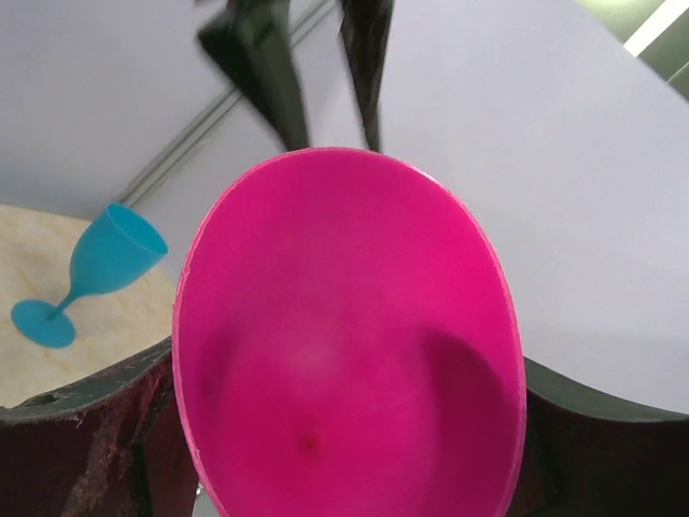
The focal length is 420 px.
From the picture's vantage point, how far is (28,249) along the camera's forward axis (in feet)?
1.878

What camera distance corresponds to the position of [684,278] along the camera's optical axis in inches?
28.46

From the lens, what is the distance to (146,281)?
76.7cm

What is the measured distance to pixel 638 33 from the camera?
5.554 feet

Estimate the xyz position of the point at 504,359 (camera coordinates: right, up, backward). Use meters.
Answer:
(0.036, -0.022, -0.094)

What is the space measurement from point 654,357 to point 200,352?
0.863m

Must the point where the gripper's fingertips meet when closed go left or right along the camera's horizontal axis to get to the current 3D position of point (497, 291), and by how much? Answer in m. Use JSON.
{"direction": "right", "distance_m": 0.041}

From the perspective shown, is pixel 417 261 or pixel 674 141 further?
pixel 674 141

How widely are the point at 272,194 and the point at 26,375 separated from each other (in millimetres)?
465

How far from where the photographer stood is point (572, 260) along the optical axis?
75.6 centimetres

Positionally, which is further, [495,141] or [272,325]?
[495,141]

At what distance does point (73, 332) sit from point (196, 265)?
1.762ft

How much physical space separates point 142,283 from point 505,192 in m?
0.682

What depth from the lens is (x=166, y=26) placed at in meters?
0.650

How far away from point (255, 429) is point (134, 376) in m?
0.040

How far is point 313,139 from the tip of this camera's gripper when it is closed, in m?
0.736

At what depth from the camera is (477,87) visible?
0.793 m

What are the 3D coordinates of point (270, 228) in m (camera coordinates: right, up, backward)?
(-0.020, 0.009, -0.114)

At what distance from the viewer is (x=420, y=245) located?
119 mm

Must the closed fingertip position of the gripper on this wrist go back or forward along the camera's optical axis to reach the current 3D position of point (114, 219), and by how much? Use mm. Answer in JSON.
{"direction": "forward", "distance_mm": 340}

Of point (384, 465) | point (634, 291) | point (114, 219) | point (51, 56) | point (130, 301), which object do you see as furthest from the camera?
point (634, 291)

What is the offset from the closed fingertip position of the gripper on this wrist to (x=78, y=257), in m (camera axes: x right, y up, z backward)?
(-0.290, 0.025, -0.312)

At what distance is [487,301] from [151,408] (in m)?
0.079

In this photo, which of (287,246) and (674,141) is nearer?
(287,246)

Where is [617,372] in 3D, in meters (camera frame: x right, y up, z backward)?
(0.480, -0.193, -0.734)

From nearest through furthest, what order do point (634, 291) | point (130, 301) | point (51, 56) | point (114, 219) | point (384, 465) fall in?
point (384, 465) → point (114, 219) → point (51, 56) → point (130, 301) → point (634, 291)

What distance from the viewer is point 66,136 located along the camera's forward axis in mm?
670
